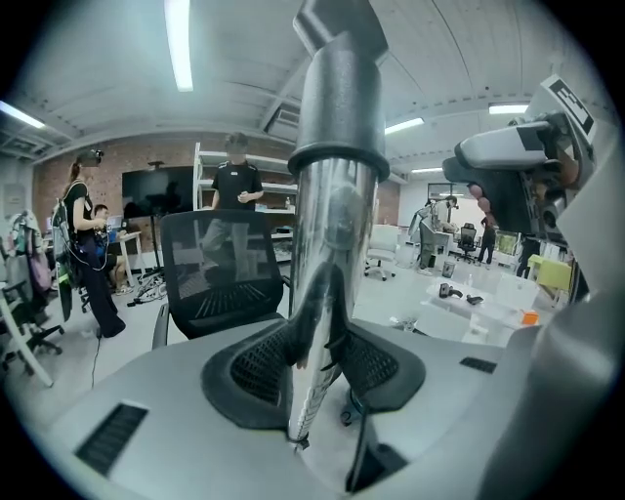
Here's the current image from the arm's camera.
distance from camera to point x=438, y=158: 3.244 metres
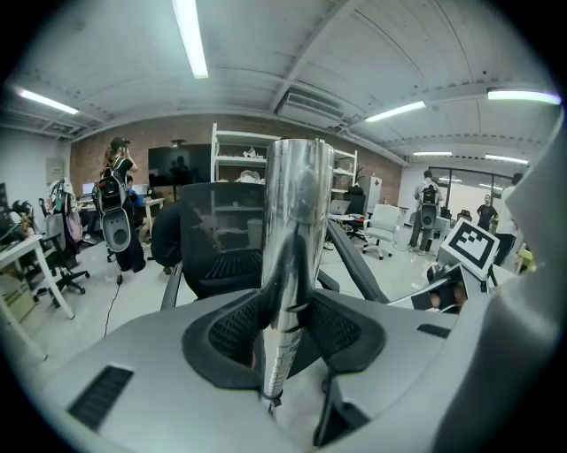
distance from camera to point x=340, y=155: 3.022 metres
